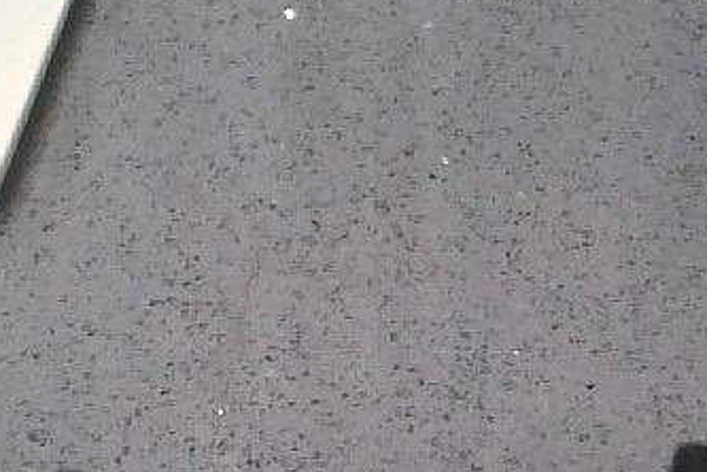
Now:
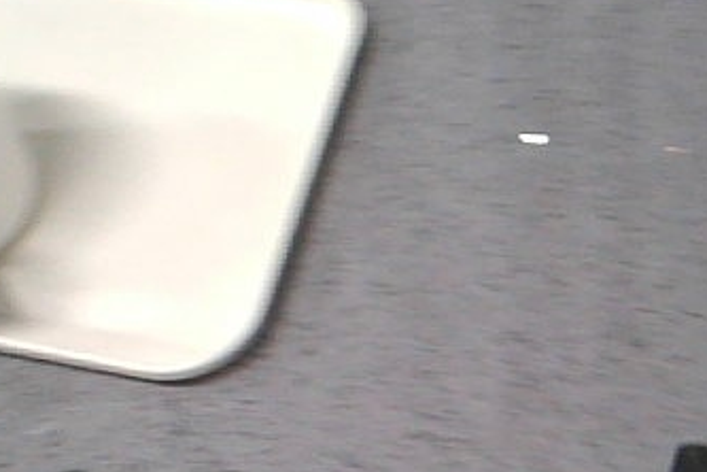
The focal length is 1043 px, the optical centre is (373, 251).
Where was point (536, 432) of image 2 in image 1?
[281, 294]
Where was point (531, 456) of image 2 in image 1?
[276, 316]
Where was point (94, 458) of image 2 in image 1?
out of view
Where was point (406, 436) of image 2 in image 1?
[150, 304]
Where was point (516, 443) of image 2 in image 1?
[262, 304]
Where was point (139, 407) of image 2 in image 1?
out of view
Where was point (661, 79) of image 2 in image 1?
out of view
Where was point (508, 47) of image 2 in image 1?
out of view
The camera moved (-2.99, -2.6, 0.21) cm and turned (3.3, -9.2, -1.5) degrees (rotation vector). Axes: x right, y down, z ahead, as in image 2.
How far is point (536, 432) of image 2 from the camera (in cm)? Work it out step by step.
Same point in image 1: (281, 294)
Lens distortion: small
With the camera's turn undone = (281, 294) rotated by (-3.3, 9.2, 1.5) degrees = (447, 354)
Parallax in x = 447 - 536 = -89 px
Pixels from centre = 447 - 373 = 74 px
Depth = (focal length * move right - pixels from centre * move ahead) / parallax = (1043 * (-2.99) - 74 * 0.21) / (-89) = (-3118.57 - 15.54) / (-89) = -3134.11 / (-89) = 35.2 cm
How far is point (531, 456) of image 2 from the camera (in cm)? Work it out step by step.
Same point in image 1: (276, 316)
Lens distortion: small
With the camera's turn undone = (276, 316) rotated by (-3.3, 9.2, 1.5) degrees = (441, 376)
Parallax in x = 441 - 531 = -90 px
Pixels from centre = 441 - 373 = 68 px
Depth = (focal length * move right - pixels from centre * move ahead) / parallax = (1043 * (-2.99) - 68 * 0.21) / (-90) = (-3118.57 - 14.28) / (-90) = -3132.85 / (-90) = 34.8 cm
